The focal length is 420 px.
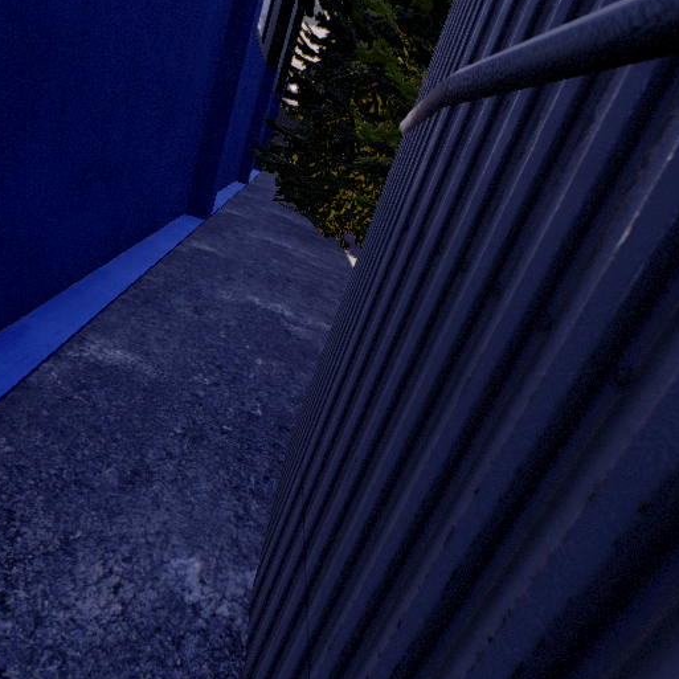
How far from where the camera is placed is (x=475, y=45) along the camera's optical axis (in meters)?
1.40

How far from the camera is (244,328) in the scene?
5.66 meters

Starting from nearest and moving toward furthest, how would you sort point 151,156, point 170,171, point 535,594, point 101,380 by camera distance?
point 535,594 < point 101,380 < point 151,156 < point 170,171

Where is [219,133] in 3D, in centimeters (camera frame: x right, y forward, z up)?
(-281, 940, 481)

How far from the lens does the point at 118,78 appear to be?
14.5 feet

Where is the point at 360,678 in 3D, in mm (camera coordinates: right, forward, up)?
(47, 1071, -801)

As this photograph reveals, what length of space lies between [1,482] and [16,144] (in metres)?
2.49

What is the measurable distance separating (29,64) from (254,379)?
3.32m

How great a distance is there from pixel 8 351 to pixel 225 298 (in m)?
3.12

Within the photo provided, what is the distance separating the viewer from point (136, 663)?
208 centimetres

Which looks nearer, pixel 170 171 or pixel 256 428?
pixel 256 428

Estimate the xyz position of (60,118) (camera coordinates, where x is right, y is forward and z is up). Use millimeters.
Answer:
(-2513, 3573, 1990)

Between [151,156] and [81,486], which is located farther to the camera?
[151,156]

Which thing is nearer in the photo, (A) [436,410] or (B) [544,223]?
(B) [544,223]

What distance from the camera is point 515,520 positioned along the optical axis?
0.71m

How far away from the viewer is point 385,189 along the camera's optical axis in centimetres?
278

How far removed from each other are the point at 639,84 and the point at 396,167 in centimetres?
202

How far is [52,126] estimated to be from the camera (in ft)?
11.5

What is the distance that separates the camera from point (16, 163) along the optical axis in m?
3.18

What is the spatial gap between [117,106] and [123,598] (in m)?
4.89

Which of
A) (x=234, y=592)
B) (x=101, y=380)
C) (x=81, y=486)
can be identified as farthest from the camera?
(x=101, y=380)

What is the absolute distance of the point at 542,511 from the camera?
2.19ft

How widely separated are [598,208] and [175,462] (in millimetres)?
3233
